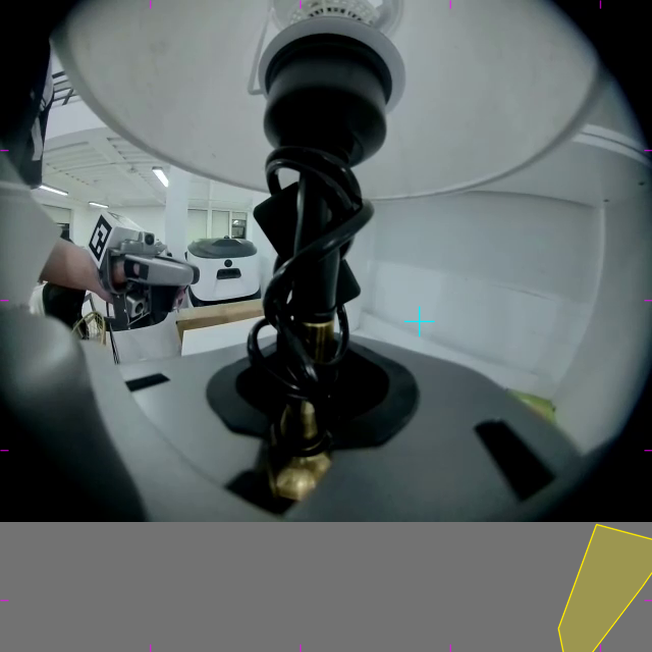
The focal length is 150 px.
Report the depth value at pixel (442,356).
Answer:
about 33.4 cm
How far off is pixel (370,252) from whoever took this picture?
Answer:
about 53.6 cm
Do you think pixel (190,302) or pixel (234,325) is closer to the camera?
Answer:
pixel (234,325)
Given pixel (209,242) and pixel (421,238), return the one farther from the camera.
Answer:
pixel (209,242)
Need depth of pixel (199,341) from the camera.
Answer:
about 38.1 cm
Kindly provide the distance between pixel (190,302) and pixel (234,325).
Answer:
about 70.1 cm
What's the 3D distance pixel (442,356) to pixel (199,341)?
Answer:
about 74.5 cm
